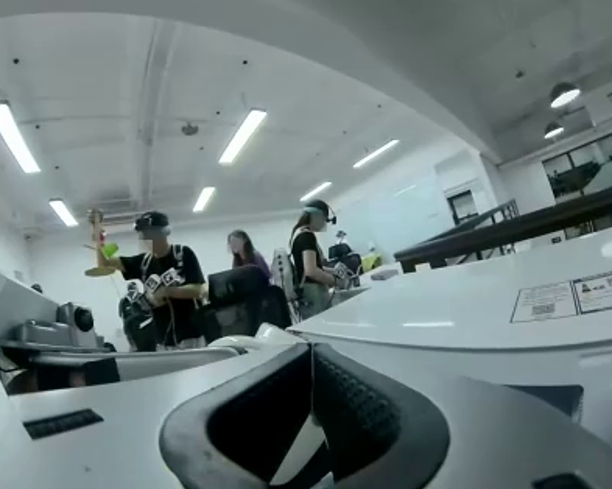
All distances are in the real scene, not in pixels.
- point column 402, row 285 to point column 517, row 374 dist: 0.28 metres.
- sensor-to-point column 125, row 114 distance: 2.31 metres.
- point column 517, row 374 depth estimate: 0.10 metres.
